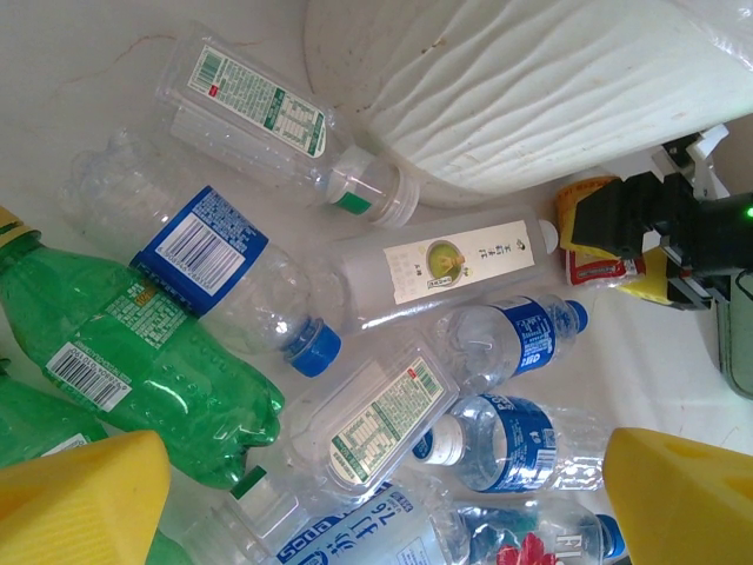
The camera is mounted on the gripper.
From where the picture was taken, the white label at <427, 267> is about 27.7 centimeters away.
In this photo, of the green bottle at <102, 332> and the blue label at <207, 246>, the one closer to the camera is the green bottle.
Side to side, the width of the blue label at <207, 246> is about 5.2 centimeters.
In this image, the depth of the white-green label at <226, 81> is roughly 22.9 centimeters.
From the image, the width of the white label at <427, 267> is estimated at 3.3 centimeters.
